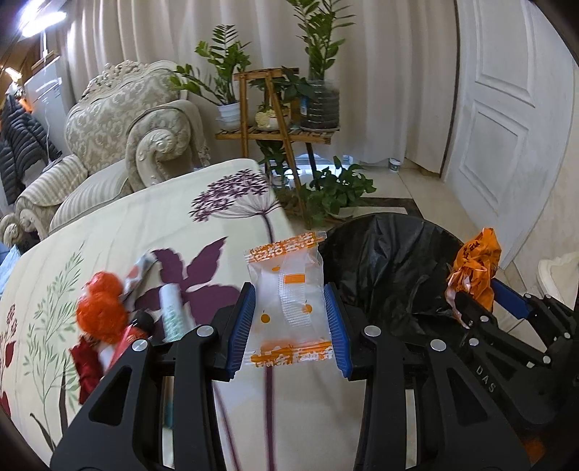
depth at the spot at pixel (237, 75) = 721 mm
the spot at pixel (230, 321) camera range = 82 mm
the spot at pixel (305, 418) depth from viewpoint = 102 mm
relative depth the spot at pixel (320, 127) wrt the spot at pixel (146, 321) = 680 mm
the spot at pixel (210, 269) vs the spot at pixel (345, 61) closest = The spot at pixel (210, 269)
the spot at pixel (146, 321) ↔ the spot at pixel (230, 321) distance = 116 mm
